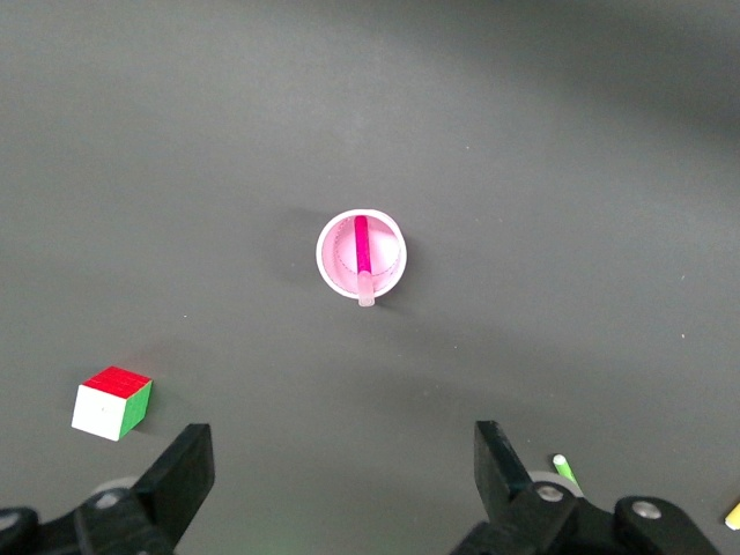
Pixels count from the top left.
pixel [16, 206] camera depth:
562 millimeters
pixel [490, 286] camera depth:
542 millimeters
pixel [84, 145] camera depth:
541 millimeters
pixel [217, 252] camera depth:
556 millimeters
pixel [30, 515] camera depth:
98 millimeters
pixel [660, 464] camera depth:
571 millimeters
